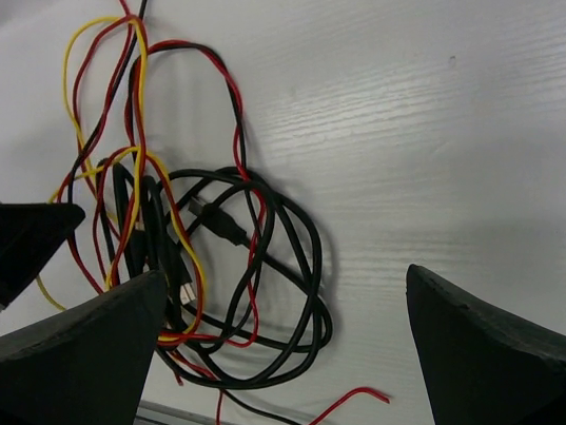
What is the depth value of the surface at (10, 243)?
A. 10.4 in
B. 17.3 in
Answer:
A
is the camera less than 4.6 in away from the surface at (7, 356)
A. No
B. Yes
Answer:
B
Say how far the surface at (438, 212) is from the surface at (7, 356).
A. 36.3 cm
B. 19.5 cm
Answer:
B
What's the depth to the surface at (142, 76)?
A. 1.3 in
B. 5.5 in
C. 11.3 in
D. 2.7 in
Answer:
C
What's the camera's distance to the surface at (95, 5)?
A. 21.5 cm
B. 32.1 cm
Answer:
B
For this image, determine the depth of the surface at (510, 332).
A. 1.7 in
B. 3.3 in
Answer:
B
